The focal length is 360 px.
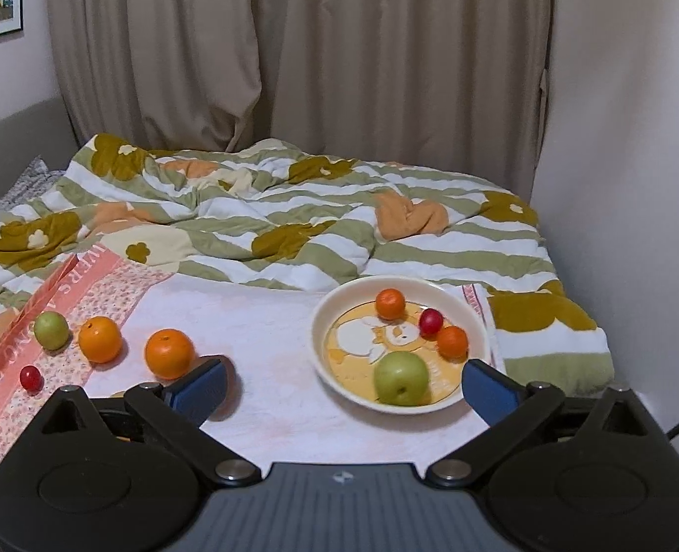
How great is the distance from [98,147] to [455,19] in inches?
53.82

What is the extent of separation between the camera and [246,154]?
1.325 m

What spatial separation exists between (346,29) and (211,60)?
1.710ft

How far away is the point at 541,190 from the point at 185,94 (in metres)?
1.434

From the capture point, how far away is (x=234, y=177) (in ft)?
3.823

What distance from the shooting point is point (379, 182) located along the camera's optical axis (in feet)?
3.814

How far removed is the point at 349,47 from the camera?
1.208 meters

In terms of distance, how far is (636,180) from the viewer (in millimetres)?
652

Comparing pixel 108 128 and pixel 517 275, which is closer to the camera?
pixel 517 275

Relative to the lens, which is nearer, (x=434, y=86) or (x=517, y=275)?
(x=517, y=275)

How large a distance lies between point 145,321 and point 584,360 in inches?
26.44

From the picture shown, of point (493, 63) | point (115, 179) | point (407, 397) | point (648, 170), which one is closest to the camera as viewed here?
point (407, 397)

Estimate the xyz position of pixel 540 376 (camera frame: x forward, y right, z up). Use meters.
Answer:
(0.517, 0.324, -0.163)

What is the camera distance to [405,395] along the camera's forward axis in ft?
1.054

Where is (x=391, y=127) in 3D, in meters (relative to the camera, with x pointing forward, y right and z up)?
(1.388, 0.208, 0.593)

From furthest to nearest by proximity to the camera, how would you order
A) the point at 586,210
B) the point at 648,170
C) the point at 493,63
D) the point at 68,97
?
1. the point at 68,97
2. the point at 493,63
3. the point at 586,210
4. the point at 648,170

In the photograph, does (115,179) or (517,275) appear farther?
(115,179)

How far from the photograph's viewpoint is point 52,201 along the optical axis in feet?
3.125

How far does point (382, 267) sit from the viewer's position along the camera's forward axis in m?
0.861

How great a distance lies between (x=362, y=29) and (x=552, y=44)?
714 millimetres

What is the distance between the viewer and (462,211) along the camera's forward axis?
102.6cm

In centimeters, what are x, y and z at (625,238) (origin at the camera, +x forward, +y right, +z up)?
(70.9, 70.6, 9.1)

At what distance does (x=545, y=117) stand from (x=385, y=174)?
65.9 centimetres
